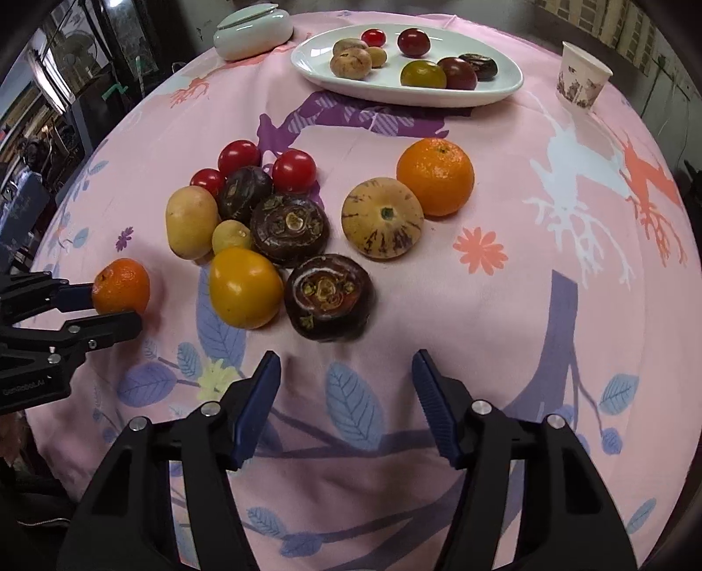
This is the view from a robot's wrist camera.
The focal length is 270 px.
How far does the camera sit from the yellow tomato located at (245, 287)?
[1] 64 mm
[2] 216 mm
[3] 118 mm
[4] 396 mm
3
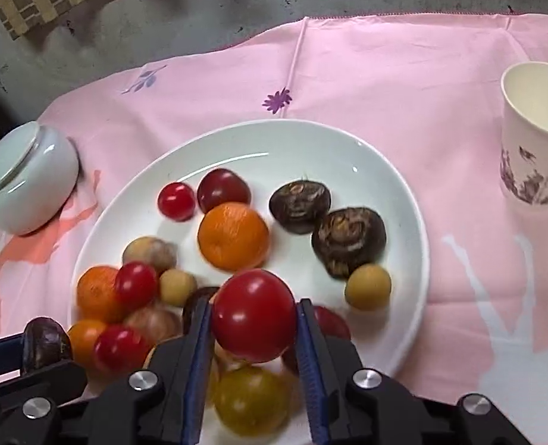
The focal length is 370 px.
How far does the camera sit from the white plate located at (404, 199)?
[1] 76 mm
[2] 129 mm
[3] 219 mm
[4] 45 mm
3
